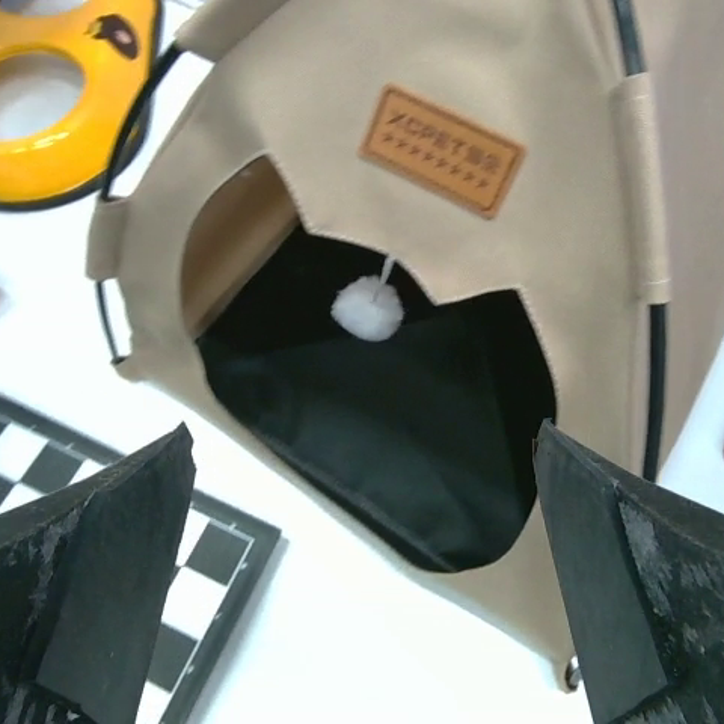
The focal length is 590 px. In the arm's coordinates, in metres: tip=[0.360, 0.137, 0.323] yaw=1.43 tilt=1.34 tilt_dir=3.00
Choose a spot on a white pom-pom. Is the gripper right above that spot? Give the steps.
White pom-pom: at (367, 309)
Going straight down, the gripper lands at: (374, 585)
Offset right in the image: about -0.004 m
Offset up in the image: about 0.142 m
Image right, in the arm's axes = (cos(yaw), sin(yaw)) = (cos(1.43), sin(1.43)) = (0.140, 0.990)
Image up, in the arm's axes = (-sin(yaw), cos(yaw)) = (-0.990, 0.140)
Move = offset right * image right + offset up * image up = -0.004 * (0.140, 0.990) + 0.142 * (-0.990, 0.140) = (-0.141, 0.016) m
New position = tip + move = (0.360, 0.137) + (-0.141, 0.016) = (0.219, 0.153) m
Distance to move = sqrt((-0.141)^2 + 0.016^2) = 0.142 m
Lined up (within 0.02 m)? 0.142 >= 0.02, so no
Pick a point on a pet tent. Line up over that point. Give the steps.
Pet tent: at (566, 227)
Going straight down, the gripper lands at: (374, 585)
Offset right in the image: about 0.074 m
Offset up in the image: about 0.098 m
Image right, in the arm's axes = (cos(yaw), sin(yaw)) = (cos(1.43), sin(1.43)) = (0.140, 0.990)
Image up, in the arm's axes = (-sin(yaw), cos(yaw)) = (-0.990, 0.140)
Move = offset right * image right + offset up * image up = 0.074 * (0.140, 0.990) + 0.098 * (-0.990, 0.140) = (-0.087, 0.087) m
New position = tip + move = (0.360, 0.137) + (-0.087, 0.087) = (0.273, 0.224) m
Distance to move = sqrt((-0.087)^2 + 0.087^2) = 0.123 m
Already lined up (within 0.02 m)? 0.123 >= 0.02, so no
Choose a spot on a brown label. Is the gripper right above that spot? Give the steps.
Brown label: at (444, 151)
Going straight down, the gripper lands at: (374, 585)
Offset right in the image: about 0.029 m
Offset up in the image: about 0.136 m
Image right, in the arm's axes = (cos(yaw), sin(yaw)) = (cos(1.43), sin(1.43)) = (0.140, 0.990)
Image up, in the arm's axes = (-sin(yaw), cos(yaw)) = (-0.990, 0.140)
Move = offset right * image right + offset up * image up = 0.029 * (0.140, 0.990) + 0.136 * (-0.990, 0.140) = (-0.131, 0.048) m
New position = tip + move = (0.360, 0.137) + (-0.131, 0.048) = (0.229, 0.185) m
Distance to move = sqrt((-0.131)^2 + 0.048^2) = 0.140 m
Lined up (within 0.02 m)? 0.140 >= 0.02, so no
